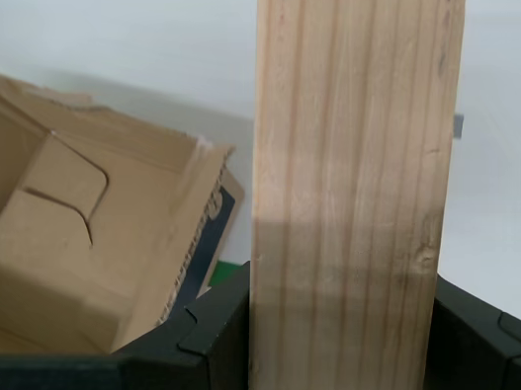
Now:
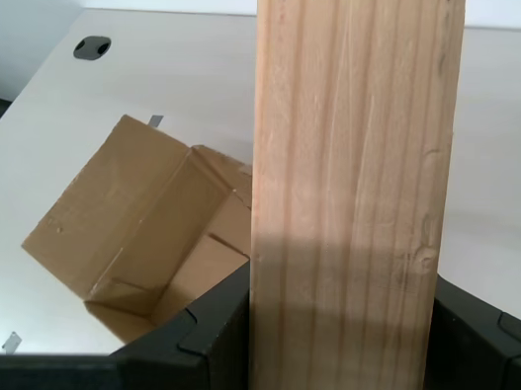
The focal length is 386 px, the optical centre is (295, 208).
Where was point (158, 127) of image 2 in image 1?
out of view
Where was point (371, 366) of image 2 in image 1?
moved
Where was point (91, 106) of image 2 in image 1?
out of view
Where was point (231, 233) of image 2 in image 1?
[54, 184]
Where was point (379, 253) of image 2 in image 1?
moved
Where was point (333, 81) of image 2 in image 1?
moved
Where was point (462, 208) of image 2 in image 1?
hidden
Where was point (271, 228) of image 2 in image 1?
moved
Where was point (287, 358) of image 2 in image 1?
moved
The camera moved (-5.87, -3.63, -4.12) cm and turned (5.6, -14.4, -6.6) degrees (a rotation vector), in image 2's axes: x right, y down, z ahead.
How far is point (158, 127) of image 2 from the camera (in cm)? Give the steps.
In image 1: out of view, so can't triangulate
Depth by eye ≈ 61.0 cm
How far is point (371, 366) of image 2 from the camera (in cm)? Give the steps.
In image 1: it moved, so can't triangulate
Depth by eye ≈ 7.8 cm
